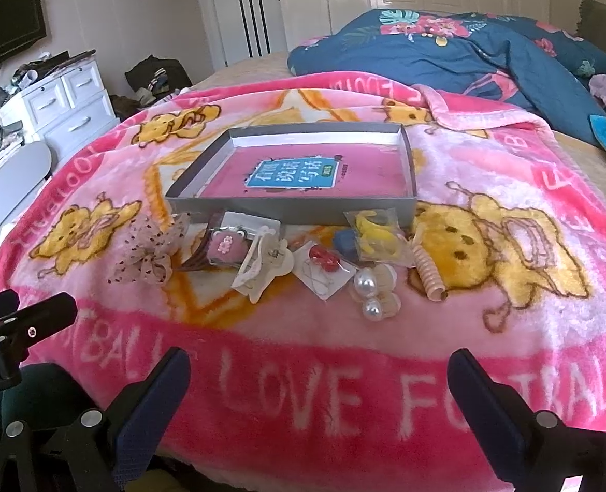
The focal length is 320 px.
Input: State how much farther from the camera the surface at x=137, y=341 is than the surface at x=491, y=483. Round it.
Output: ~12 cm
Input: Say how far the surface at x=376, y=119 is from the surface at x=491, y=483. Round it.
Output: ~58 cm
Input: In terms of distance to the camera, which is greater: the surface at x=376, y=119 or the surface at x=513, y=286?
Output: the surface at x=376, y=119
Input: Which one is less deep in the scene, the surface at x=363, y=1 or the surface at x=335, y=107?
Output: the surface at x=335, y=107
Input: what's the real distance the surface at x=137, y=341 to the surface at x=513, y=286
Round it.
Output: ~36 cm
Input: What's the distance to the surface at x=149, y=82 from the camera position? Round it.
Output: ~190 cm
